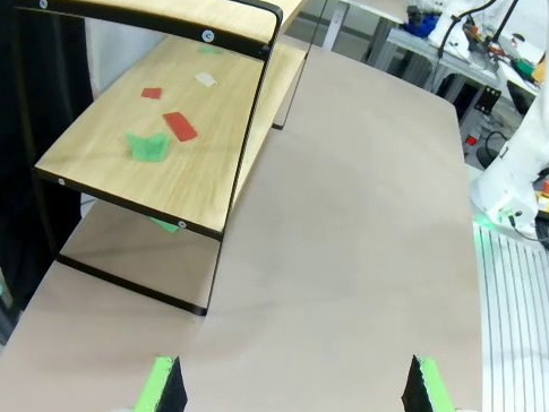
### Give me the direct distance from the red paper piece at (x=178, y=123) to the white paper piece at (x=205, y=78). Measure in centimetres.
10.5

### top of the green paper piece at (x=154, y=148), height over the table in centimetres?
16.7

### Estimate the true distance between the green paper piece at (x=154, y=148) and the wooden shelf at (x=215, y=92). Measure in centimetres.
13.6

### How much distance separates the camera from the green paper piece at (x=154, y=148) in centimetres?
38.6

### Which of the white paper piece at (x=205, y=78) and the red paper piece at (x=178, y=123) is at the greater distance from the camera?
white paper piece

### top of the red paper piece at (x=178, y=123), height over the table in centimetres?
16.2

